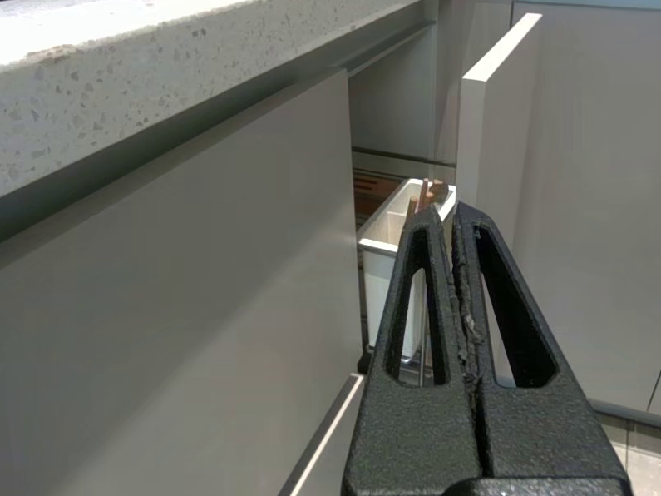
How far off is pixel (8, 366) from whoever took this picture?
231 mm
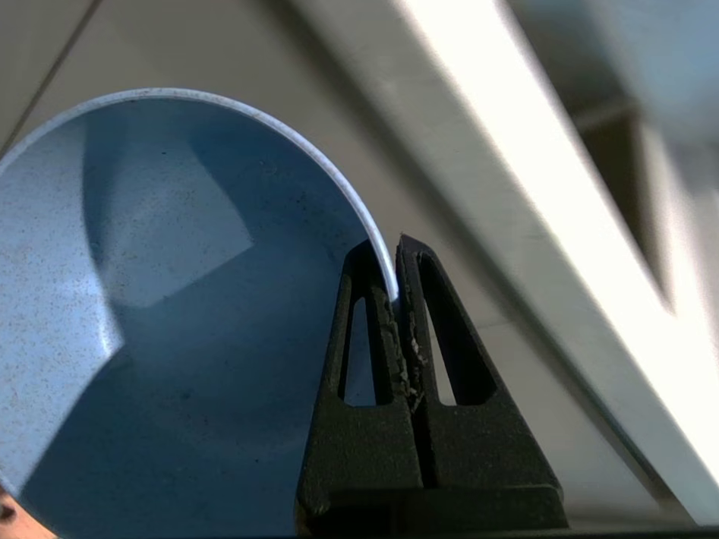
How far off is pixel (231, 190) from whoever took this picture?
154 mm
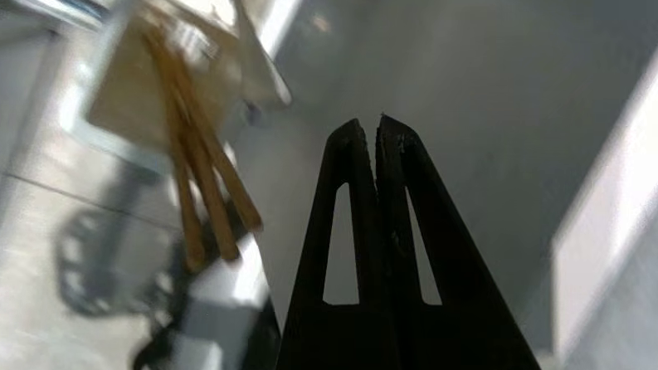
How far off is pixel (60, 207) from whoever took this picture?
834 mm
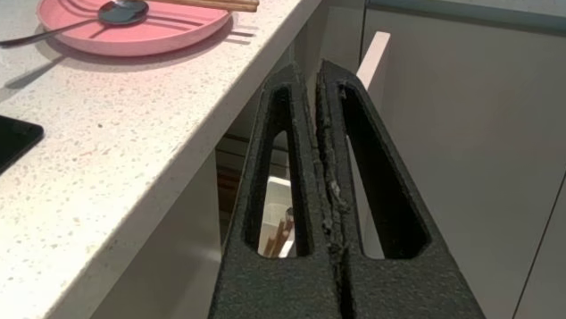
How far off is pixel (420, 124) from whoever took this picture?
902 mm
